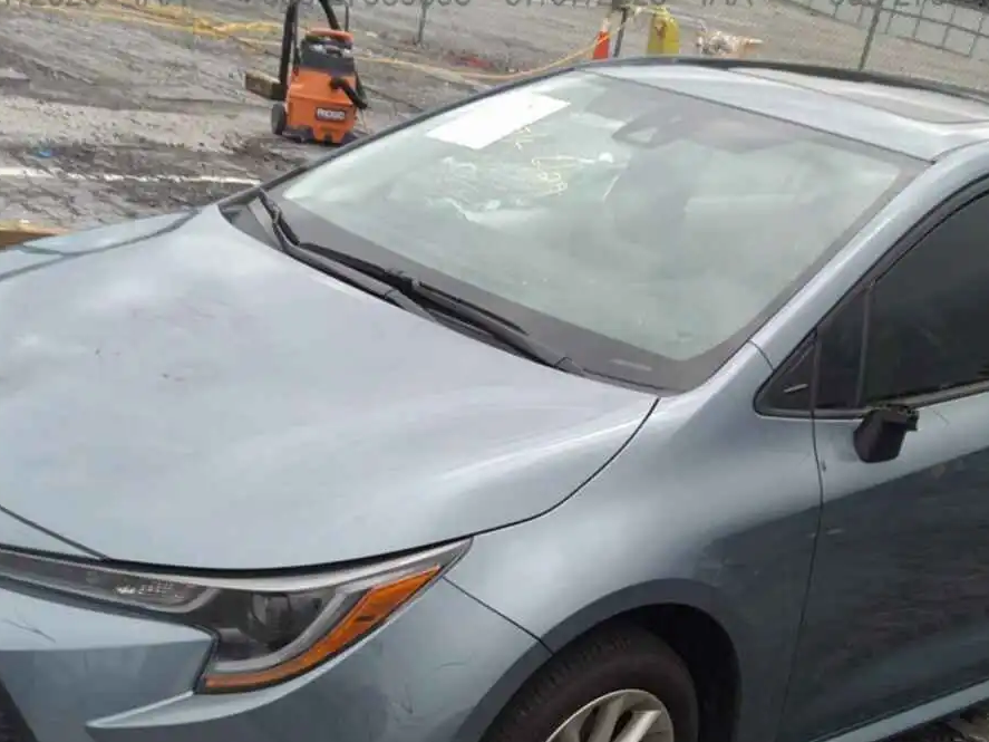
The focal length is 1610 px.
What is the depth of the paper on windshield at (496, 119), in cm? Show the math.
Endpoints: (427, 137), (566, 105)
True size ≈ 38.5 cm
Size in the image = sqrt((566 - 427)^2 + (137 - 105)^2) = 143 px
Distance = focal length * true size / size in the image = 1610 * 38.5 / 143 = 433.5 cm
